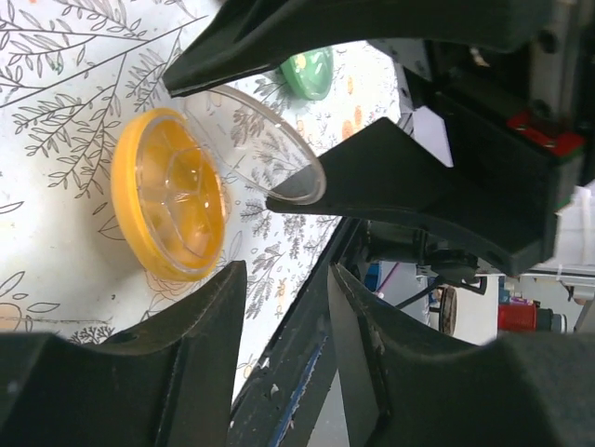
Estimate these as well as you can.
- point-to-point distance the spot at pixel [271, 281]–the spot at pixel [246, 241] (cm): 4
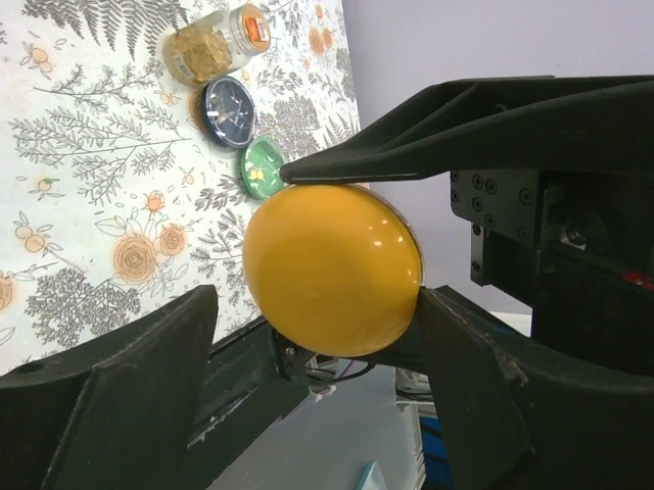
- point-to-point distance the spot at pixel [170, 419]–the spot at pixel [315, 445] (cm): 51
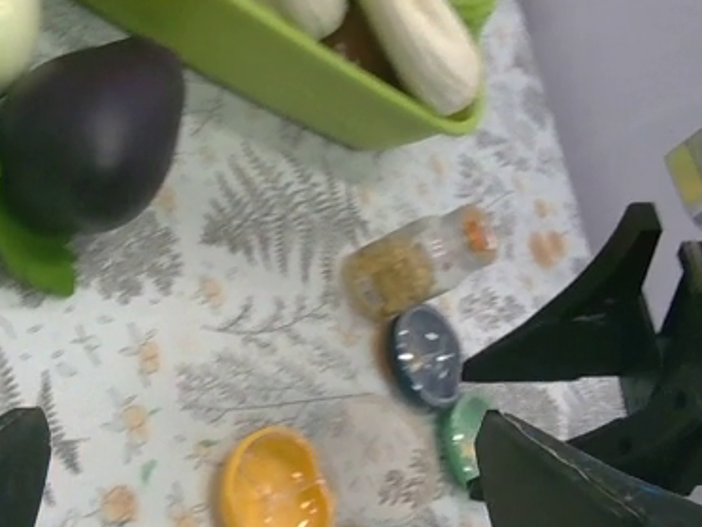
- point-to-point distance the spot at pixel [191, 344]–the spot at pixel [516, 133] (cm): 50
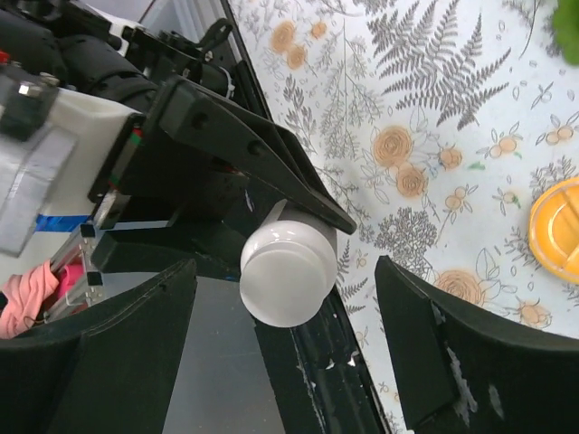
- point-to-point distance the spot at pixel [390, 111]–the spot at pixel [447, 160] (cm): 8
